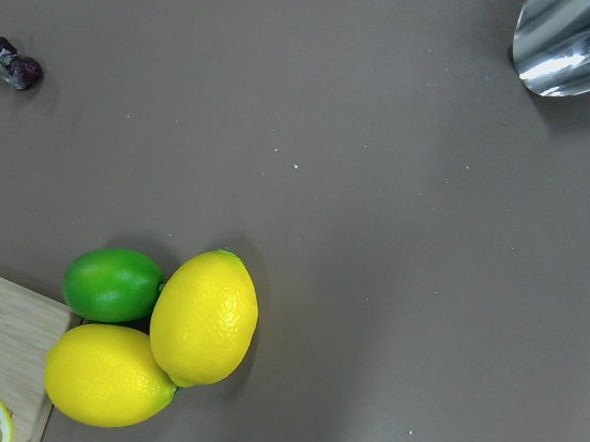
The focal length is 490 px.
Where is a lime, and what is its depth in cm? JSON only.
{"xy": [111, 284], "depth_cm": 32.9}
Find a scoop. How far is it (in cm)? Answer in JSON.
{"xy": [576, 47], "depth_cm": 31.5}
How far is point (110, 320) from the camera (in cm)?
33.8
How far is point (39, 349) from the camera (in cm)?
37.0
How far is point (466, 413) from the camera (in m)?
0.325
